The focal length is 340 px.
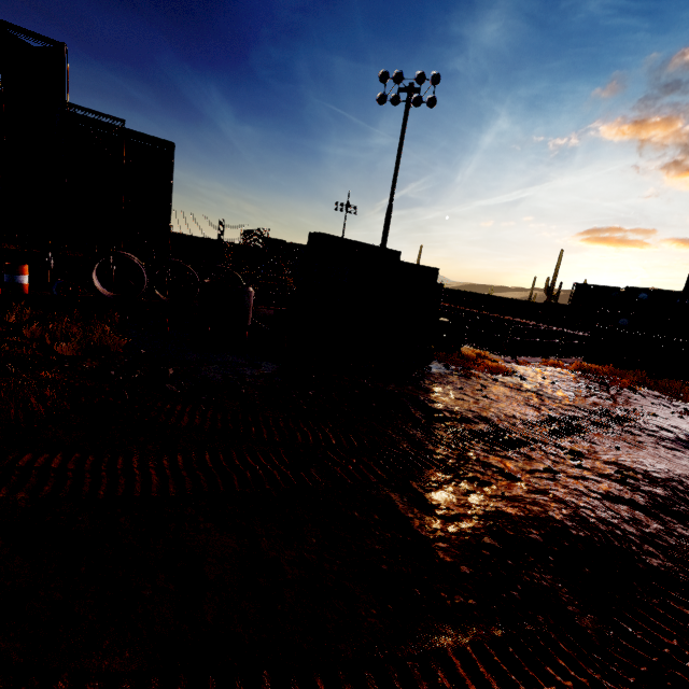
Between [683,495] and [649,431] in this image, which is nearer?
[683,495]

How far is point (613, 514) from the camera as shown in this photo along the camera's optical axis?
12.2ft

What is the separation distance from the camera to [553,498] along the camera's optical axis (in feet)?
12.4

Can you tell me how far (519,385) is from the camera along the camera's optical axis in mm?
9359

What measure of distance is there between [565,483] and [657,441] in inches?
164

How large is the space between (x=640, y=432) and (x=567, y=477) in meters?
4.13

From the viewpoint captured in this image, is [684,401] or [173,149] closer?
[684,401]

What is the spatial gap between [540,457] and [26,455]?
6261 mm

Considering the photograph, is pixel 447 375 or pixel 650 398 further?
pixel 650 398

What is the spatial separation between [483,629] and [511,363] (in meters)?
11.5

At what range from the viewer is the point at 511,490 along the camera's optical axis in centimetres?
402

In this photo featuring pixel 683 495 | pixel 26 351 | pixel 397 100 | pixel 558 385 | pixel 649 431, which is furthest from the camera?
pixel 397 100

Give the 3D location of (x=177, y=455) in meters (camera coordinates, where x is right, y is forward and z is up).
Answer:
(-1.85, 3.81, -1.23)

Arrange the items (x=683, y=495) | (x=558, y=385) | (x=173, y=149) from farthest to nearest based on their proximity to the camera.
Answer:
1. (x=173, y=149)
2. (x=558, y=385)
3. (x=683, y=495)

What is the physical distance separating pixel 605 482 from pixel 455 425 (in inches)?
81.0

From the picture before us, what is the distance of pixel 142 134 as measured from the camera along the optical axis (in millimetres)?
31875

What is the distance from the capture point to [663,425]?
748cm

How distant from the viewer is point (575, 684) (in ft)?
7.05

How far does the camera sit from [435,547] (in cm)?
299

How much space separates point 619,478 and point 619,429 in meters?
3.36

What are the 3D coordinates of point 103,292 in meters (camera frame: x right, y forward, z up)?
(-8.34, 11.94, 1.81)

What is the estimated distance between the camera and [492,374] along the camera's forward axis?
10055 millimetres

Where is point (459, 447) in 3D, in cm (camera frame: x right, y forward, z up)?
(166, 498, -149)
